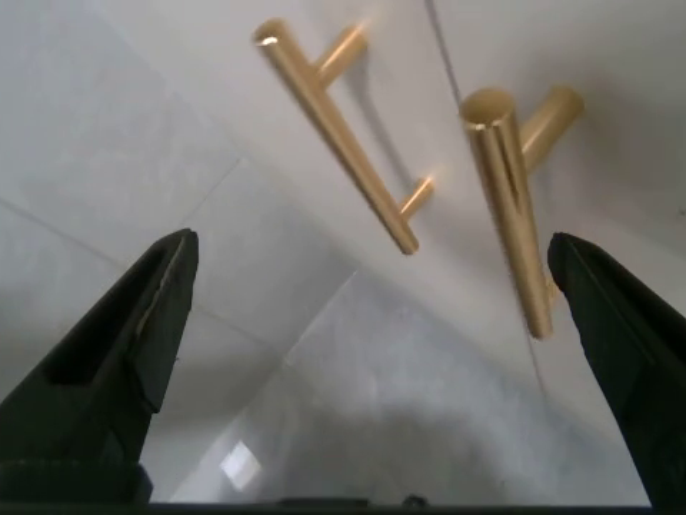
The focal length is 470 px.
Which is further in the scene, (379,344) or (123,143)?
(379,344)

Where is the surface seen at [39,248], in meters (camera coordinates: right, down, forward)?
(-0.335, -0.010, 0.513)

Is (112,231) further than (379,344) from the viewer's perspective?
No

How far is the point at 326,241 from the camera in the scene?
0.80 metres

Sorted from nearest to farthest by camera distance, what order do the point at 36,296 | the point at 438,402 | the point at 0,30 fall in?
the point at 0,30 → the point at 36,296 → the point at 438,402

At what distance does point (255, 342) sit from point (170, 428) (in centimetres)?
20.5

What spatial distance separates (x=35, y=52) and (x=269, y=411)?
2.178ft

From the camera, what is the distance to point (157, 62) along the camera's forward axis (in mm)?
480

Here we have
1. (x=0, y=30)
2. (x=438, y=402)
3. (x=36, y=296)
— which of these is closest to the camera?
(x=0, y=30)

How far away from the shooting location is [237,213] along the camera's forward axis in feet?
2.17

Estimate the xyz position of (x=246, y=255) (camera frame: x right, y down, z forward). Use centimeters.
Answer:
(-14.6, -0.4, 71.1)

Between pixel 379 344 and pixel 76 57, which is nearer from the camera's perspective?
pixel 76 57

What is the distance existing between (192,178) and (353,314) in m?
0.41

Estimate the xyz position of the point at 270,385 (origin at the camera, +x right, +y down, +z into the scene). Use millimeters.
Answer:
(-136, 242, 888)

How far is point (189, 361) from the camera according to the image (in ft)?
2.46

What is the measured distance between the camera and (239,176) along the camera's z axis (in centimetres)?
63.2

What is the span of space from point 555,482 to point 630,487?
9.1 cm

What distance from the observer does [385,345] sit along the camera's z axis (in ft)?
2.71

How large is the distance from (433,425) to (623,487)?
26.1 cm

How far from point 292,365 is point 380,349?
178mm

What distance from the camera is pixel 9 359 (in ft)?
1.83

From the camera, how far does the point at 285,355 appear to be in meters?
0.90

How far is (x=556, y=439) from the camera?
66.1 cm
